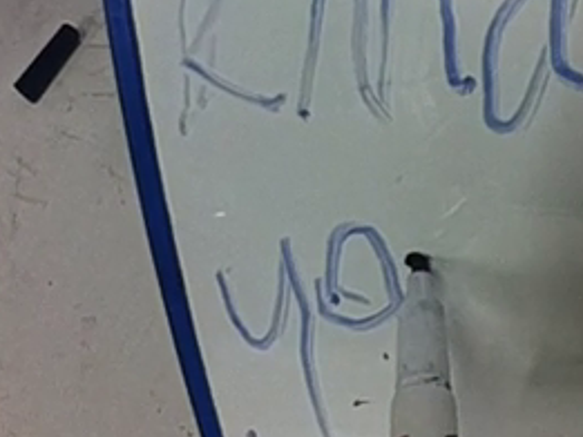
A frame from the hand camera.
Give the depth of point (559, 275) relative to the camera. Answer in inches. 5.2 in
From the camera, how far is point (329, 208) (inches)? 5.6 in
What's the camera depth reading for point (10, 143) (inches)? 13.3 in
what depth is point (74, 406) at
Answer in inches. 10.3 in
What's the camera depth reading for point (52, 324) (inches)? 11.1 in
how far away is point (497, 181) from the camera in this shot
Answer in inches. 5.1 in
